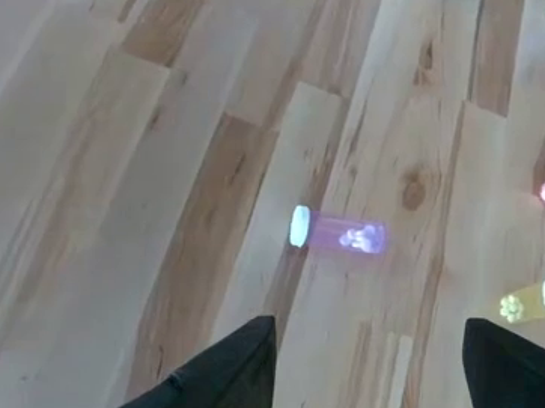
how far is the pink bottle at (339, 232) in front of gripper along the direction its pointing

0.24 metres

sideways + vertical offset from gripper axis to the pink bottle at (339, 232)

0.01 metres to the left, then 0.05 metres down

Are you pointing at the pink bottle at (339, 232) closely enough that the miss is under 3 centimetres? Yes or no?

no

